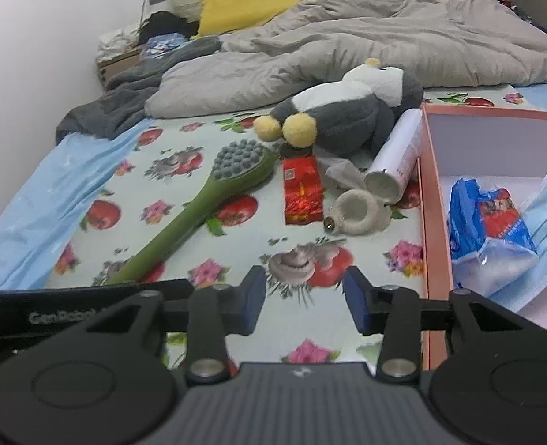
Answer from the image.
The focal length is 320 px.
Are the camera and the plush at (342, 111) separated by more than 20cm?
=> yes
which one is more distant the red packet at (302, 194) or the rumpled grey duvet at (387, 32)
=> the rumpled grey duvet
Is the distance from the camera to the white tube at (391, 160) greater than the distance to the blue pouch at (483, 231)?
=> yes
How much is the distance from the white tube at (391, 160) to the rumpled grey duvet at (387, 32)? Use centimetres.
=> 51.0cm
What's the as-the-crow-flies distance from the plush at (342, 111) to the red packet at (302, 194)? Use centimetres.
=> 13.4cm
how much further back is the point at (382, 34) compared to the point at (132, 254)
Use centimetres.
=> 22.3cm
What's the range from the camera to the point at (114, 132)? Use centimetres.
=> 79.0cm
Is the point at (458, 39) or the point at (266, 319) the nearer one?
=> the point at (266, 319)
